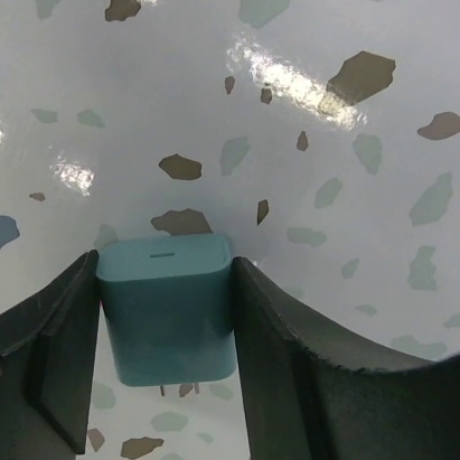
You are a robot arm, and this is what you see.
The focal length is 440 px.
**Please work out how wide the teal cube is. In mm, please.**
It's about 38 millimetres across.

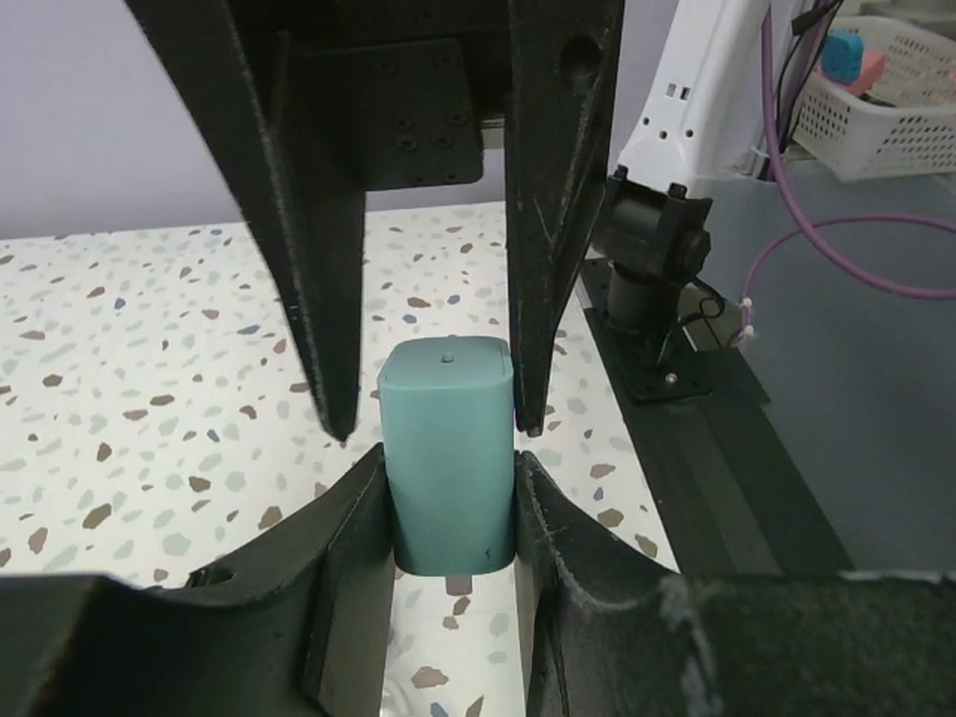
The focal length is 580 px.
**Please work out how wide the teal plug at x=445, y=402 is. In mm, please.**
It's about 26 millimetres across.

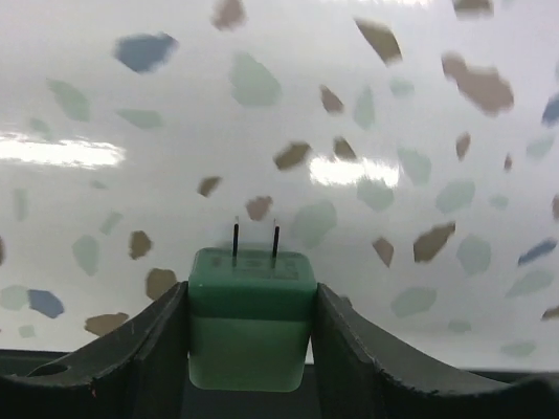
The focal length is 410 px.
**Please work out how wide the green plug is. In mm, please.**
It's about 38 millimetres across.

